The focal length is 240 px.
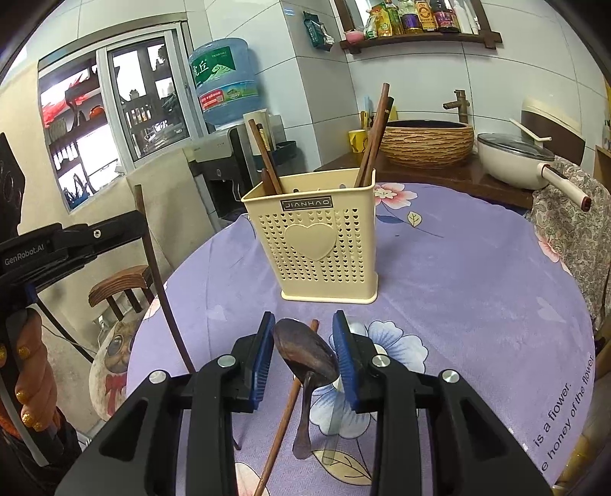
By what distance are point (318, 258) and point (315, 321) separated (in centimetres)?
7.9

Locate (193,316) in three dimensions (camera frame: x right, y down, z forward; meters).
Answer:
(-0.180, 0.094, 0.339)

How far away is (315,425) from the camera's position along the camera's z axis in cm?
17.9

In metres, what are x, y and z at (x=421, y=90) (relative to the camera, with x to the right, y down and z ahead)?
(0.530, -0.762, 0.768)

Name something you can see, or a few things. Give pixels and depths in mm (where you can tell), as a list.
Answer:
- loose chopstick [285, 412]: 194 mm
- dark wooden spoon [306, 355]: 104 mm
- clear spoon [336, 420]
- purple flowered cloth [458, 275]: 279 mm
- wooden stool [122, 286]: 494 mm

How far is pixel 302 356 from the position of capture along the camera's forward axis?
0.104 meters

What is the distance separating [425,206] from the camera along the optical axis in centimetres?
45.3

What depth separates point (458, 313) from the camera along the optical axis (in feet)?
0.765

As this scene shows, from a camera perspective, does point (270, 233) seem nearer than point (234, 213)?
Yes

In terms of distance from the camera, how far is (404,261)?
33.6 centimetres

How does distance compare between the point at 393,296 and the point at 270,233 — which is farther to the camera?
the point at 393,296

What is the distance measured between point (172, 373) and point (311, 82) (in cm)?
101.2

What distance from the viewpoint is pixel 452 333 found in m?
0.216

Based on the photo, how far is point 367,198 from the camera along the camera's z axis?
0.207 m

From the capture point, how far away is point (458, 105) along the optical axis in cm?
64.1

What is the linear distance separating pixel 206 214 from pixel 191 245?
0.569ft

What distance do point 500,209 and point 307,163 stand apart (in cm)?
77.8

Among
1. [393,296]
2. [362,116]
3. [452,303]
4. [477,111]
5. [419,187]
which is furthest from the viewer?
[362,116]
